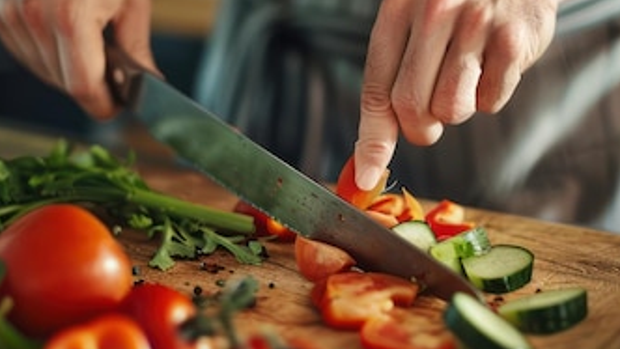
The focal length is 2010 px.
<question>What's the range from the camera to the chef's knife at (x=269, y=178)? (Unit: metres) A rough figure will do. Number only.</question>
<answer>1.07</answer>
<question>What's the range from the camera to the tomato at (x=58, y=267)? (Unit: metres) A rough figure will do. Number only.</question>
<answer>0.95</answer>
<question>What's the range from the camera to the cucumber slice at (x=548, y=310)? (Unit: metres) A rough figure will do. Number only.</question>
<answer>0.97</answer>
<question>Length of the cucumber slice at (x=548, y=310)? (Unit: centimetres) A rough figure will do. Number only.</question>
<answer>4</answer>
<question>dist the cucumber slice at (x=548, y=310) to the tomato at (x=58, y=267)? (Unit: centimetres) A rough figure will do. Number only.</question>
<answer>24</answer>
